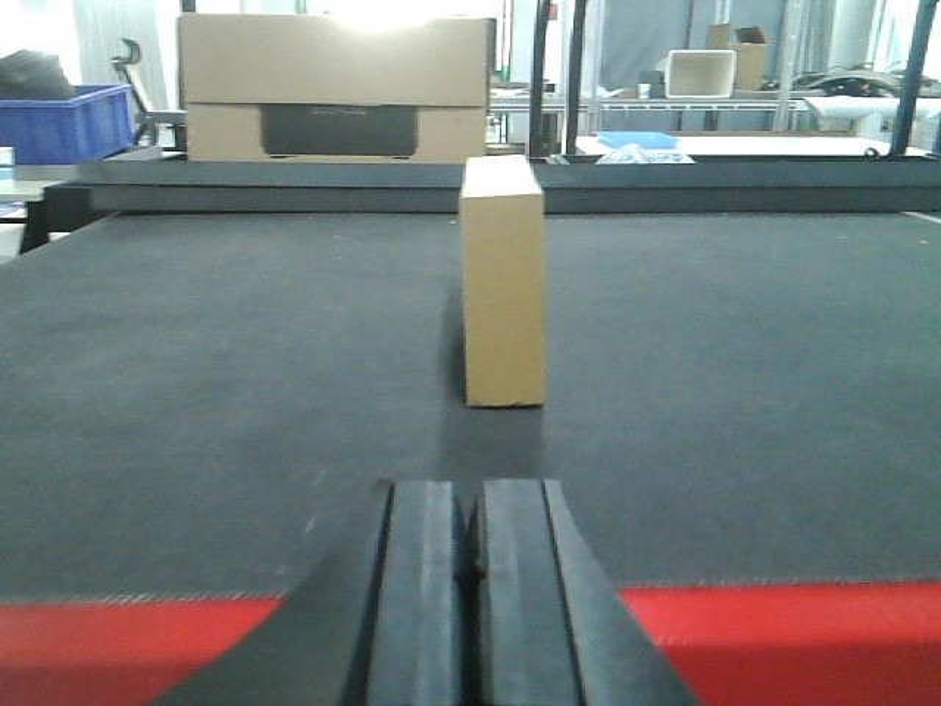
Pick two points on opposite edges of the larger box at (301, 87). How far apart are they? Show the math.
Real size ≈ 45.0 cm
Edge pixels: (183, 86), (487, 91)
Apparent size = √((487 - 183)² + (91 - 86)²) = 304 px
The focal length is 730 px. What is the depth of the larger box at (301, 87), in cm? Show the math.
Distance from the camera = focal length · real size / apparent size = 730 · 45.0 / 304 = 108.1 cm
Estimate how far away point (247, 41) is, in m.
1.056
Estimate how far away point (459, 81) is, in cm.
108.0
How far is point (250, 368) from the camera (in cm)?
57.5
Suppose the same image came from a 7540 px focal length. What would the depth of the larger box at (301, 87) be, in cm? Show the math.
Distance from the camera = focal length · real size / apparent size = 7540 · 45.0 / 304 = 1116.1 cm
